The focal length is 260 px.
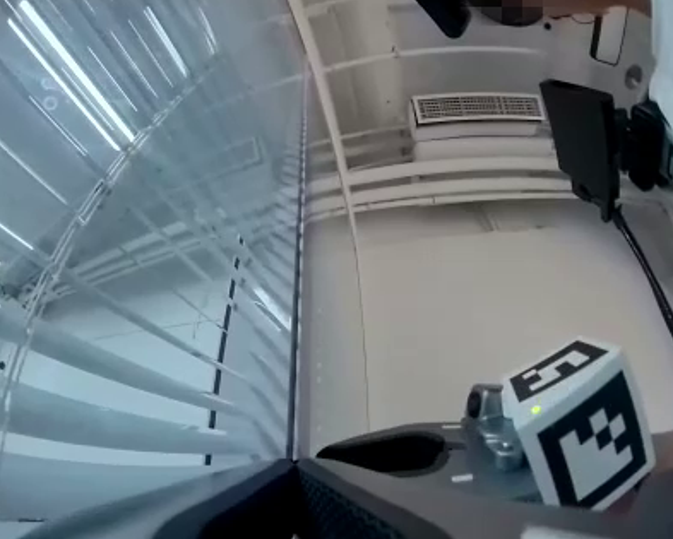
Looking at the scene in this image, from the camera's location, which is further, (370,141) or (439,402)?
(370,141)

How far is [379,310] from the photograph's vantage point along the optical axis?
1597 mm

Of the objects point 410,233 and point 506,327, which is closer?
point 506,327

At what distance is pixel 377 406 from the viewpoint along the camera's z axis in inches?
50.94

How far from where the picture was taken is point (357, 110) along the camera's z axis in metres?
1.572

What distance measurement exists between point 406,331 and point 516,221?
1.297 metres

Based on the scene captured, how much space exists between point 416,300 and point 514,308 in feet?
2.090

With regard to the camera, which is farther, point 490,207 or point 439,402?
point 490,207

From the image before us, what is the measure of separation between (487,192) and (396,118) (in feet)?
2.511

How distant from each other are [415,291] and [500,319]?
0.560 m

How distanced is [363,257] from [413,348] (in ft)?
2.274

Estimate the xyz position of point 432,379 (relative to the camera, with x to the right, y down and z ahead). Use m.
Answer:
(0.553, 0.587, 1.351)

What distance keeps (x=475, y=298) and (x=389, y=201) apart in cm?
80.3

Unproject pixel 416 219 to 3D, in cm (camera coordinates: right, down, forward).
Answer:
(60.5, -37.9, 198.7)

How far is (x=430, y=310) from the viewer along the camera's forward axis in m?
1.573

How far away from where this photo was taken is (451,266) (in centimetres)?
173.8

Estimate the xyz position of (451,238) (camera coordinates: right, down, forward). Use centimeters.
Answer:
(82.2, -23.4, 187.0)

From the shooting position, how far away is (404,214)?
2.026 meters

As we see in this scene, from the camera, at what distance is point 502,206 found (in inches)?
79.37

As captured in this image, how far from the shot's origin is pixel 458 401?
1271 millimetres

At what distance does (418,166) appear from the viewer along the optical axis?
1.533 m
